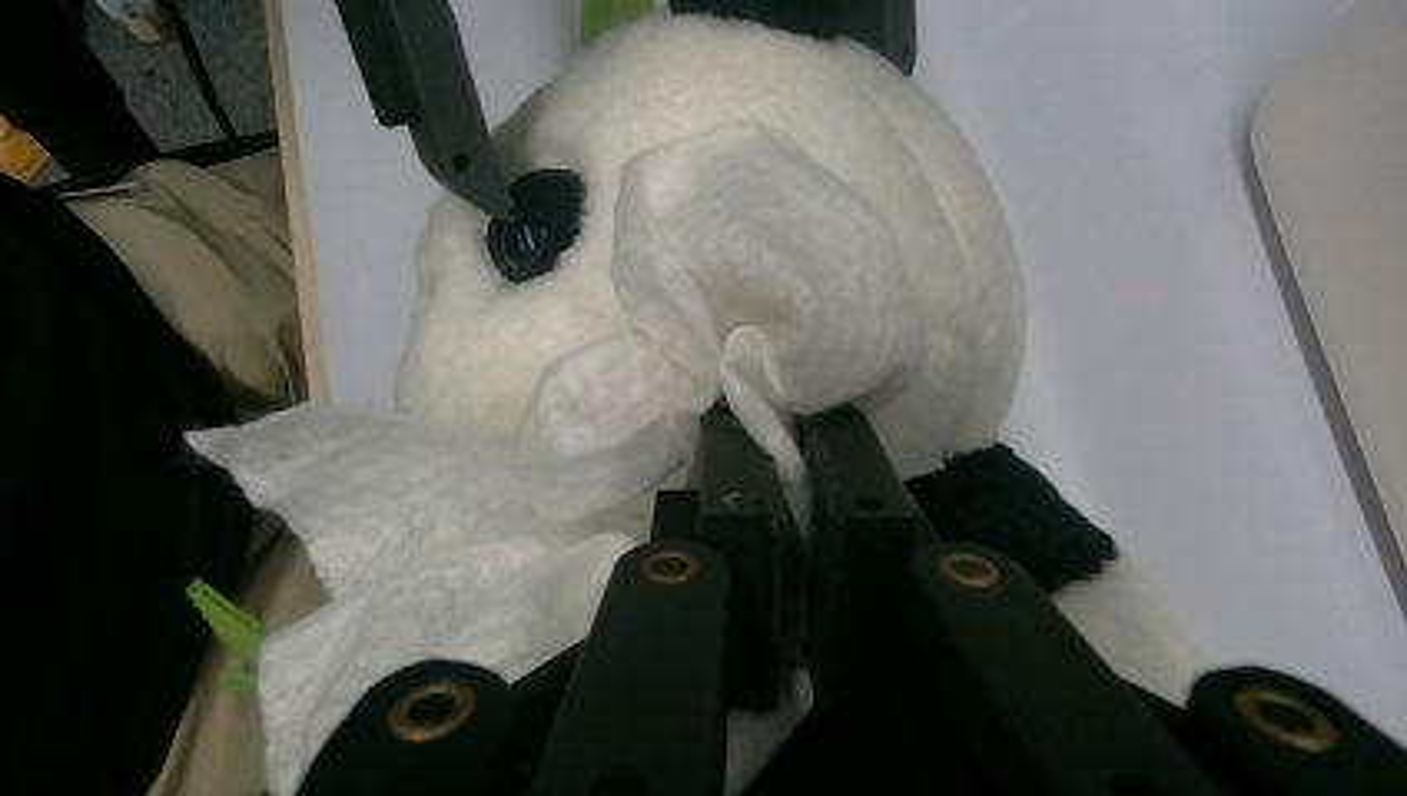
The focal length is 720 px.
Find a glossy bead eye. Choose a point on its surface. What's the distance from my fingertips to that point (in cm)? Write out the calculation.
Where the fingertips would meet: at (759, 454), depth ~ 11.2 cm
Glossy bead eye: at (529, 240), depth ~ 12.4 cm
Ahead = object depth - fingertip depth = 12.4 - 11.2 = 1.2 cm
Right of the fingertips ~ -3.9 cm
Down from the fingertips ~ -3.6 cm
Total distance = sqrt(ahead**2 + right**2 + down**2) = sqrt(1.2**2 + (-3.9)**2 + (-3.6)**2) = 5.4 cm
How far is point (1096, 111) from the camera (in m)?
0.259
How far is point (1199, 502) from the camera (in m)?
0.227
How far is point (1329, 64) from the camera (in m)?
0.218
